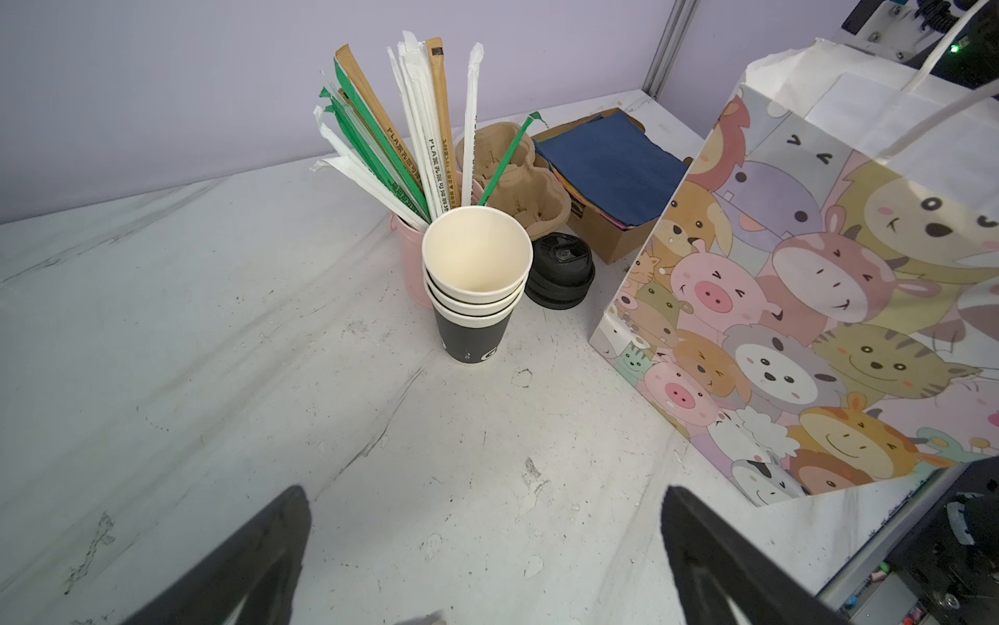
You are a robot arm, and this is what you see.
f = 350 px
**Question:** Estimate the left/right move needed to align the gripper with the cartoon-print paper gift bag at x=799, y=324. Measure in centimeters.
**Answer:** 19.2 centimeters to the right.

**Question:** how far forward must the claw go to be level with the cartoon-print paper gift bag
Measure in centimeters.
**Answer:** 12.8 centimeters.

